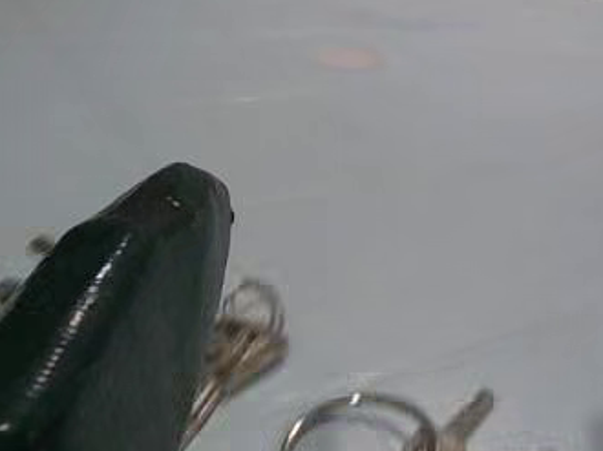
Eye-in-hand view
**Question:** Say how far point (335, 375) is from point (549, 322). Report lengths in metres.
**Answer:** Approximately 0.081 m

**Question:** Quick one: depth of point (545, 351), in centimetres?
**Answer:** Approximately 24.0 cm

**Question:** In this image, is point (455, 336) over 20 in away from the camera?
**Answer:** No

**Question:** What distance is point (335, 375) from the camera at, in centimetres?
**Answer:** Approximately 22.7 cm

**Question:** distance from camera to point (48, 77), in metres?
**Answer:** Approximately 0.418 m

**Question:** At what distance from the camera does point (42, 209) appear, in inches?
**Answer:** Approximately 11.8 in

